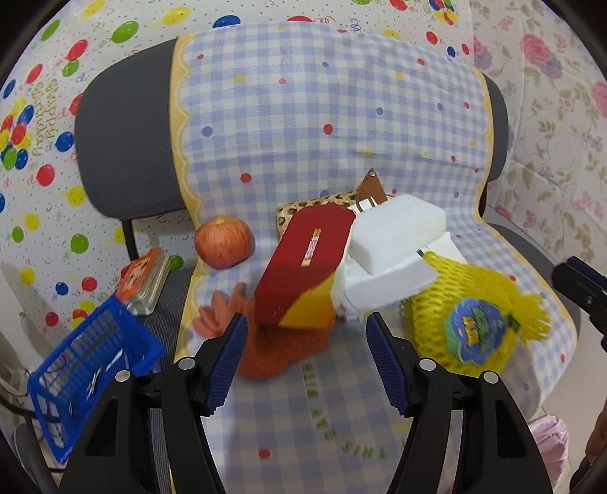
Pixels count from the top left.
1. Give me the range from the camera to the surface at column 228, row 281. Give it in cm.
29.8 cm
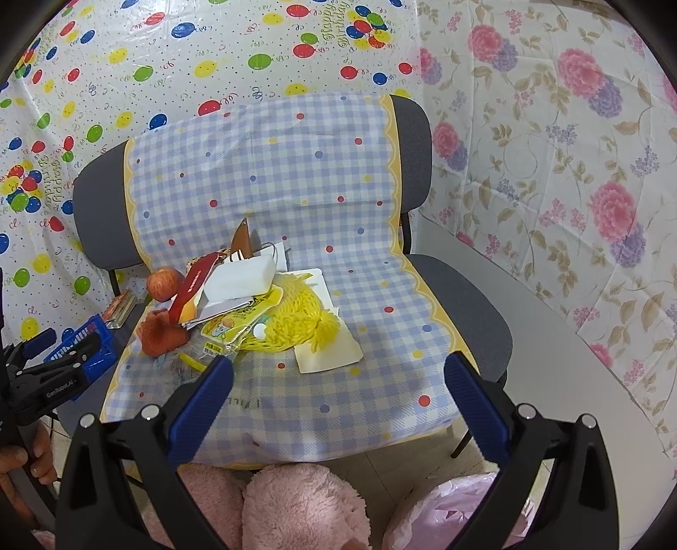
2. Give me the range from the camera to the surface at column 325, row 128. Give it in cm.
44.2 cm
